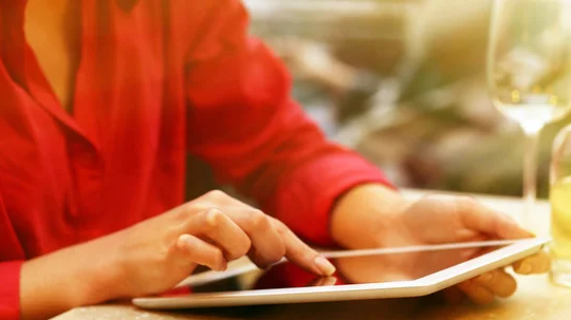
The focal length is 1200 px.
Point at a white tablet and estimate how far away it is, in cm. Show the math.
Location: (346, 279)
Edge pixels: (133, 301), (542, 247)
Size in pixels = sqrt((542 - 133)**2 + (301 - 247)**2) = 413 px
Real size ~ 25.0 cm
Depth = focal length * real size / size in pixels = 1200 * 25.0 / 413 = 72.6 cm
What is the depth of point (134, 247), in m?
0.760
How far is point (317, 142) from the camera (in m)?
1.031
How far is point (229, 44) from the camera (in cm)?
103.8
